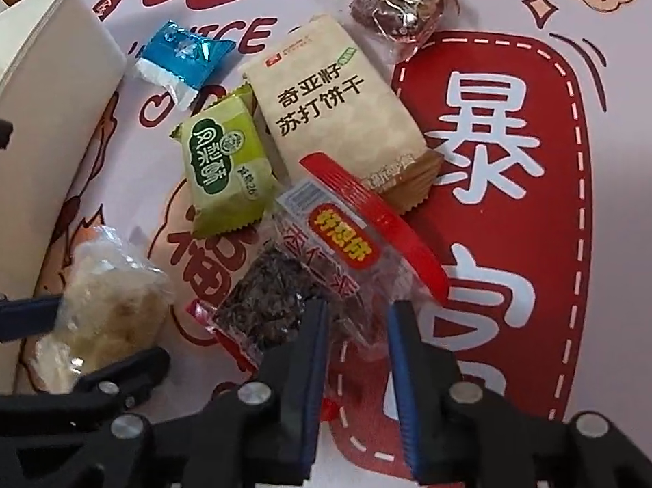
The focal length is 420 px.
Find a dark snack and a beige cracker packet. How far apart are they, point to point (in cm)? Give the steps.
Dark snack: pixel (402, 3), depth ≈ 19.2 cm
Beige cracker packet: pixel (322, 96), depth ≈ 19.0 cm
Difference across the image ≈ 6.4 cm
Depth difference = 19.2 − 19.0 = 0.2 cm
Distance = √(difference across the image² + depth difference²) = √(6.4² + 0.2²) = 6.4 cm
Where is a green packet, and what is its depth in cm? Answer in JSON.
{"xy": [227, 169], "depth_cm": 18.2}
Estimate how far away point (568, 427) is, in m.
0.068
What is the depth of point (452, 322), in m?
0.149
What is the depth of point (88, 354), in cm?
15.2
